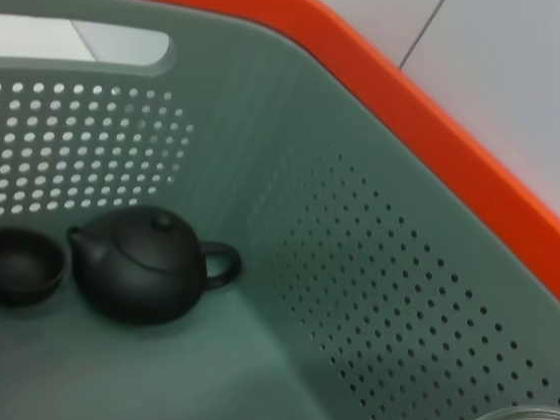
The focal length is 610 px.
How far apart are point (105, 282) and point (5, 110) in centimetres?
10.2

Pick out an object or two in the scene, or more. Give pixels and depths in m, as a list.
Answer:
- small dark cup [18, 265]: 0.346 m
- dark teapot [146, 268]: 0.339 m

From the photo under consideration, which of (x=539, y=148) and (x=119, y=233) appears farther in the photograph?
(x=119, y=233)

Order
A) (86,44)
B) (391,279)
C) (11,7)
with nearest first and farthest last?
(11,7), (391,279), (86,44)

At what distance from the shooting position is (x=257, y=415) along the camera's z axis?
0.35 meters

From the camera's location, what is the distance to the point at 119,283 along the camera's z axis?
1.098ft

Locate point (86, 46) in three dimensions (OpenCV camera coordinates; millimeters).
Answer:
(-180, -151, 574)

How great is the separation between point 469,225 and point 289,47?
139 millimetres

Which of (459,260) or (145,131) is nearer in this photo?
(459,260)

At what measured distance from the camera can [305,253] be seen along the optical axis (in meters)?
0.37

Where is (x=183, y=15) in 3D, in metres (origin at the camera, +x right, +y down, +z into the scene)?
(-0.049, -0.099, 0.314)

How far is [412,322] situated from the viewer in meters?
0.32

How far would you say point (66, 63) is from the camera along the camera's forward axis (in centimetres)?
30.5

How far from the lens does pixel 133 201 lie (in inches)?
15.23

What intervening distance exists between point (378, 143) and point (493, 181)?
0.06 meters

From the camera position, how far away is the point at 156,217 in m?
0.36

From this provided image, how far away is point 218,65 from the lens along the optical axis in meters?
0.35

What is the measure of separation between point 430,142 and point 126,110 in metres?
0.16
